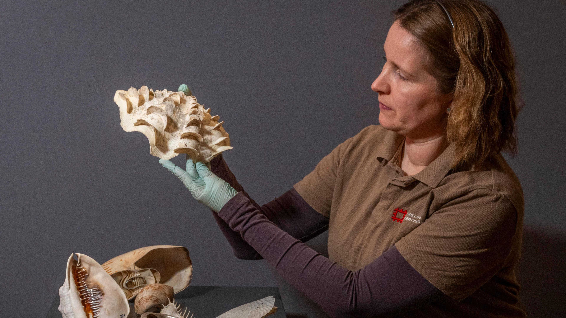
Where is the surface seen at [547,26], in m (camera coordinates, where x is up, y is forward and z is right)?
(0.55, 1.67, 1.10)

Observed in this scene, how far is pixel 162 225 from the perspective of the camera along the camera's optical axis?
1.66 m

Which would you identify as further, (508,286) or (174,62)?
(174,62)

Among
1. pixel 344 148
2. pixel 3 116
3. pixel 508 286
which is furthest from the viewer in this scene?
pixel 3 116

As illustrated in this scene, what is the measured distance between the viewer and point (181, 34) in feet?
5.11

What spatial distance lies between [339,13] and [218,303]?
3.89 ft

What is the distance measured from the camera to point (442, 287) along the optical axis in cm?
88

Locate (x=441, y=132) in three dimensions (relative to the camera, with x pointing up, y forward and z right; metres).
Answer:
(0.07, 1.05, 0.41)

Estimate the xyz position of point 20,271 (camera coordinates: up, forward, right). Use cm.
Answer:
(-45, 162, -106)

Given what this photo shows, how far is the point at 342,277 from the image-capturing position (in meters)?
0.95

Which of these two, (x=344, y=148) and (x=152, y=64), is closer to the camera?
(x=344, y=148)

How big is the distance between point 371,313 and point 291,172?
2.75 ft

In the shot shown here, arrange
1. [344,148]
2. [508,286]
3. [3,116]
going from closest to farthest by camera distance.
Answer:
[508,286] → [344,148] → [3,116]

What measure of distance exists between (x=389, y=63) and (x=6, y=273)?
1658 mm

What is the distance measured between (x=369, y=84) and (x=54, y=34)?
124 cm

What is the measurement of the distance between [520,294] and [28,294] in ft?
6.89

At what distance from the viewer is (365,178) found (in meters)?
1.20

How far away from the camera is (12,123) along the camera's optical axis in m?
1.53

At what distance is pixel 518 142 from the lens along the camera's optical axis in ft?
5.70

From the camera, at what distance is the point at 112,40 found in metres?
1.53

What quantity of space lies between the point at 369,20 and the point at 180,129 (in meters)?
0.98

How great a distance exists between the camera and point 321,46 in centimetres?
163
